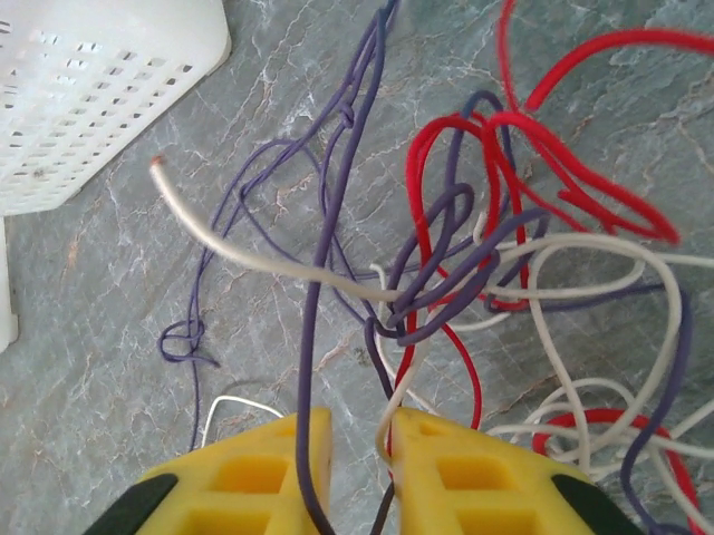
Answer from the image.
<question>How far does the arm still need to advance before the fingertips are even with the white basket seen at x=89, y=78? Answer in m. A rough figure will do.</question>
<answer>0.12 m</answer>
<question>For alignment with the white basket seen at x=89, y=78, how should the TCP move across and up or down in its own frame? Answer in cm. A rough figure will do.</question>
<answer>Left: 11 cm / up: 6 cm</answer>
